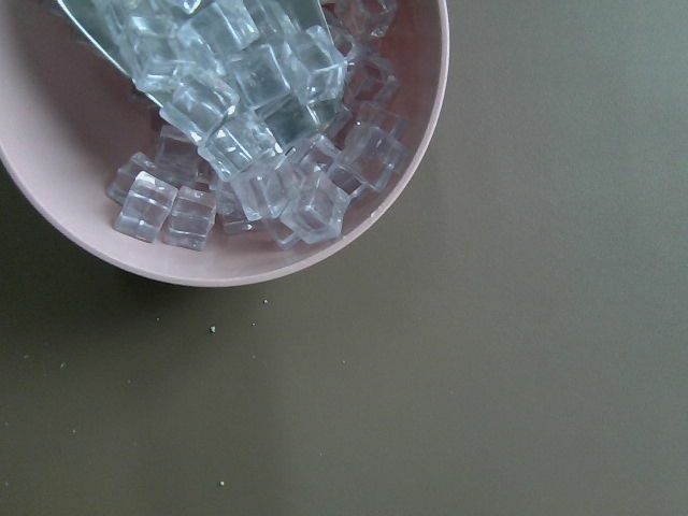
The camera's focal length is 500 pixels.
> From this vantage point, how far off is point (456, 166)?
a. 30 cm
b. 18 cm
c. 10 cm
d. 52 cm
a. 30 cm
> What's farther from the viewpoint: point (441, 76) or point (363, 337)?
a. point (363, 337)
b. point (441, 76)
a. point (363, 337)
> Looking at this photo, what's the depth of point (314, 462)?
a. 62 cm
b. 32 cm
b. 32 cm
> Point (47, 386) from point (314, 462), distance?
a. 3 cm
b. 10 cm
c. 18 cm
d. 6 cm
c. 18 cm
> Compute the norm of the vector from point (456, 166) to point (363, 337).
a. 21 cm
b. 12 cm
b. 12 cm
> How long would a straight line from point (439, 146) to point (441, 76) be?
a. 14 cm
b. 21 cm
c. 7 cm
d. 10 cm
d. 10 cm
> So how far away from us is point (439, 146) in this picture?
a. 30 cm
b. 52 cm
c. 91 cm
a. 30 cm
